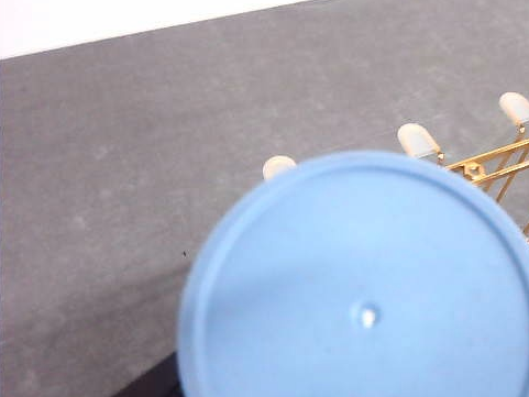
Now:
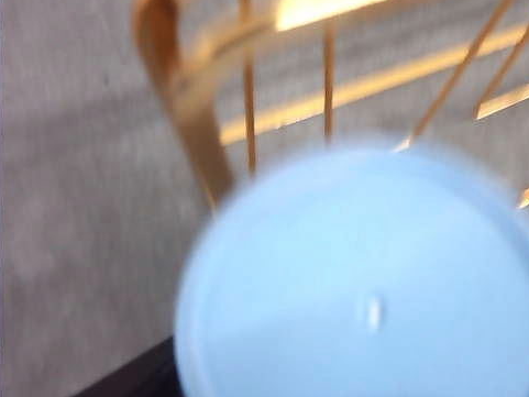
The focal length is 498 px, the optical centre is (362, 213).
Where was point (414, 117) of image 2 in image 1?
hidden
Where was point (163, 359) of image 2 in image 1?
on the gripper
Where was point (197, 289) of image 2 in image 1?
moved
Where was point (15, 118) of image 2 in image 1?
[132, 280]
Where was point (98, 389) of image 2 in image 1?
on the gripper
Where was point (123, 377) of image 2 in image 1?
on the gripper
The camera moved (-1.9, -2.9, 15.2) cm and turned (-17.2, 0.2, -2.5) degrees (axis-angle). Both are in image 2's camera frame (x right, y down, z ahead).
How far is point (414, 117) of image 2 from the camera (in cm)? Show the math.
In image 1: hidden, so can't triangulate
Depth ≈ 25.3 cm
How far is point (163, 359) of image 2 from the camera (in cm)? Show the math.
In image 1: it moves with the camera, so can't triangulate
Depth ≈ 10.1 cm
